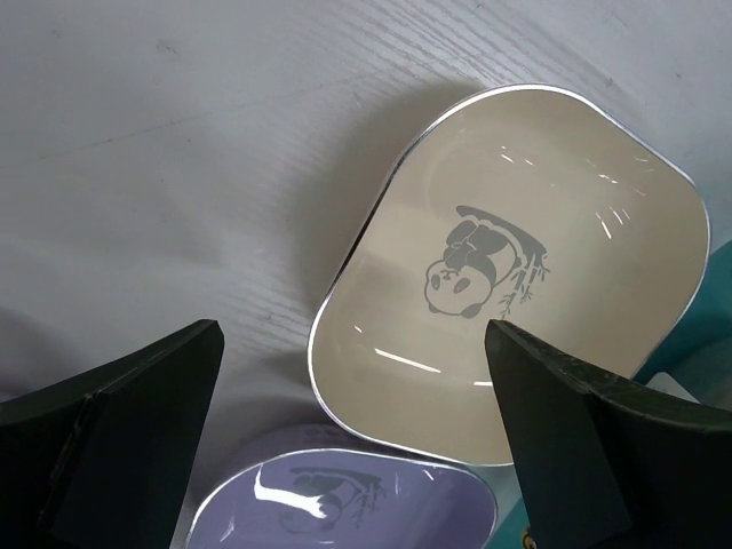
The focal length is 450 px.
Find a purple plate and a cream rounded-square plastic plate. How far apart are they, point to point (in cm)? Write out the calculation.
Purple plate: at (334, 494), depth ≈ 23.5 cm
Cream rounded-square plastic plate: at (527, 214), depth ≈ 19.0 cm
Gap across the image ≈ 16.5 cm
Depth gap = 23.5 - 19.0 = 4.5 cm
Distance = sqrt(gap across the image^2 + depth gap^2) = sqrt(16.5^2 + 4.5^2) = 17.1 cm
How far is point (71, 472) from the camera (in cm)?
7.6
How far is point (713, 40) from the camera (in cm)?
17.6
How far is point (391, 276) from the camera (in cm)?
18.8
